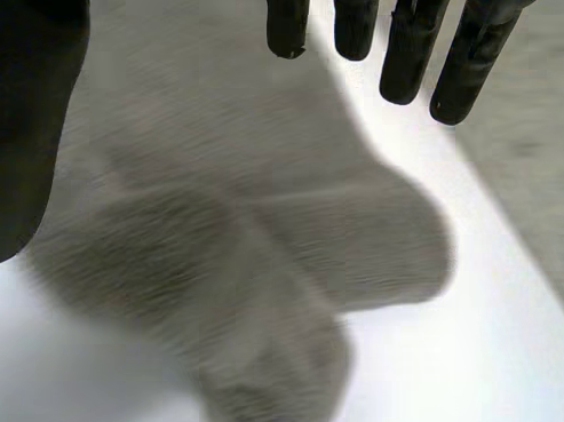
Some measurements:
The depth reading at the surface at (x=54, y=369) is 0.307 m.
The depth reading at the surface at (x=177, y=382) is 0.344 m.
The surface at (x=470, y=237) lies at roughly 0.578 m from the camera.
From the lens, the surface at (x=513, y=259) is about 0.594 m away.
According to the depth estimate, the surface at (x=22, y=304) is 0.313 m from the camera.
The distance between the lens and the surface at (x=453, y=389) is 0.461 m.
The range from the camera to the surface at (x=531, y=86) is 0.584 m.
